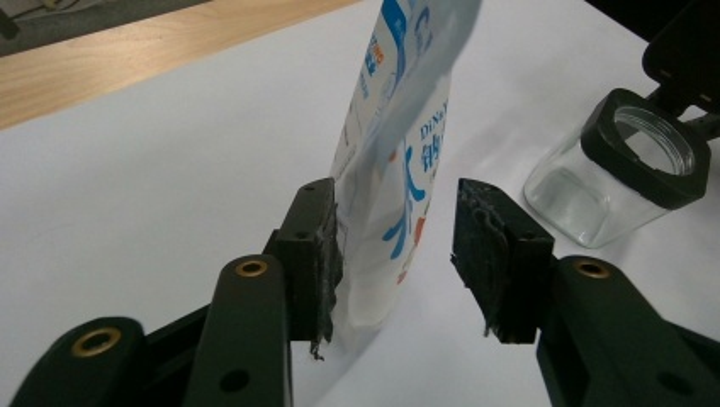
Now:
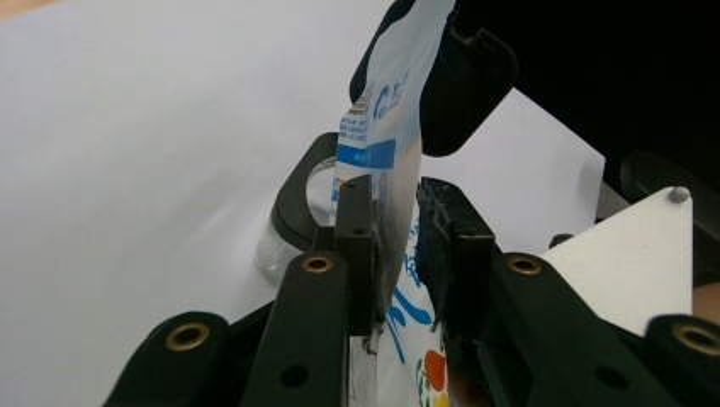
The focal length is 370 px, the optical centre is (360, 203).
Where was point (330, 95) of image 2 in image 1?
[557, 84]
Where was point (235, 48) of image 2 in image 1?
[479, 40]
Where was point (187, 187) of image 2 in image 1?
[463, 136]
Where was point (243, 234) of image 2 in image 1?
[508, 177]
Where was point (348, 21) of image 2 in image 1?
[563, 26]
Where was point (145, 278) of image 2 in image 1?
[445, 194]
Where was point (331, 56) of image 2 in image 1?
[553, 53]
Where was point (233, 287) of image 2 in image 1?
hidden
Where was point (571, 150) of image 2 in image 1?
out of view
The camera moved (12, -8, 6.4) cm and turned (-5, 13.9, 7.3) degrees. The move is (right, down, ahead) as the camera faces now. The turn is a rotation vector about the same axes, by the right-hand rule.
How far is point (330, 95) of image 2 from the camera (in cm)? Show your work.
Same point in image 1: (557, 84)
Lens distortion: small
Without the rotation = (557, 84) rotated by (5, -13.9, -7.3) degrees = (441, 42)
Parallax in x = 441 - 330 = 111 px
Pixels from centre = 441 - 360 = 81 px
Depth = (focal length * move right - pixels from centre * move ahead) / parallax = (370 * 12 - 81 * 6.4) / 111 = (4440 - 518.4) / 111 = 3921.6 / 111 = 35.3 cm
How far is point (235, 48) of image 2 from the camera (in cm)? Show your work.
Same point in image 1: (479, 40)
Lens distortion: small
Without the rotation = (479, 40) rotated by (5, -13.9, -7.3) degrees = (365, -1)
Parallax in x = 365 - 235 = 130 px
Pixels from centre = 365 - 360 = 5 px
Depth = (focal length * move right - pixels from centre * move ahead) / parallax = (370 * 12 - 5 * 6.4) / 130 = (4440 - 32) / 130 = 4408 / 130 = 33.9 cm
